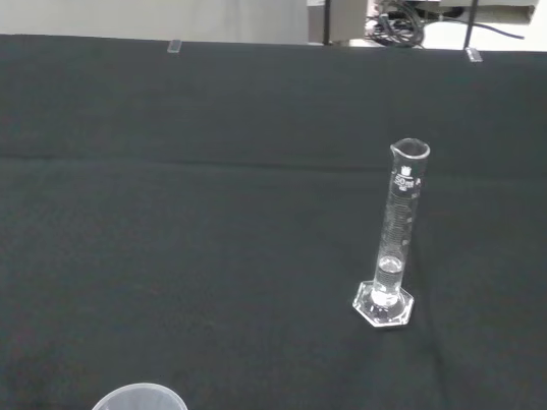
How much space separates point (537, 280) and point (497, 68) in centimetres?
46.3

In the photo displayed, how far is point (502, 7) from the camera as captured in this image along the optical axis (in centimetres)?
279.0

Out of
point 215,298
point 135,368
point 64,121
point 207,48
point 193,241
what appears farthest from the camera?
point 207,48

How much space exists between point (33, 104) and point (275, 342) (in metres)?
0.54

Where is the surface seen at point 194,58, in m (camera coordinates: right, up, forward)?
(-0.129, 0.240, 1.012)

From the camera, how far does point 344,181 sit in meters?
0.78

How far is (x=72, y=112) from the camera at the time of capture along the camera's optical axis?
888 mm

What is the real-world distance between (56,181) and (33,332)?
229mm

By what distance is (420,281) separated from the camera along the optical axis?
66.1 centimetres

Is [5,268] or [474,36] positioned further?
[474,36]

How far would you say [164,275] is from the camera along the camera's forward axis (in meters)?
0.66

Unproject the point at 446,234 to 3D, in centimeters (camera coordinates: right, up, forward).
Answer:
(19.9, -3.4, 71.5)

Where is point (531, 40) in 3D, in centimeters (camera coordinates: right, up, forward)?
(73.9, 47.4, 177.7)

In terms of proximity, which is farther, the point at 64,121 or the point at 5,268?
the point at 64,121

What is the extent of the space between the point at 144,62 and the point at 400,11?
194.2 centimetres

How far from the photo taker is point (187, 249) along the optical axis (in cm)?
69.0

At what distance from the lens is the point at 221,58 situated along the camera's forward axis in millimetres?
1014

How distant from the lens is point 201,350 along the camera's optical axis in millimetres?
592

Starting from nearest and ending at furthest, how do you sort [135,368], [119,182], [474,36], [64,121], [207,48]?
[135,368] → [119,182] → [64,121] → [207,48] → [474,36]

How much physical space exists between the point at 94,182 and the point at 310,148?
0.924 feet

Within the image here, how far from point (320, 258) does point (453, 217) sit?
0.581 ft

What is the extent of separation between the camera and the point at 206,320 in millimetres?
618
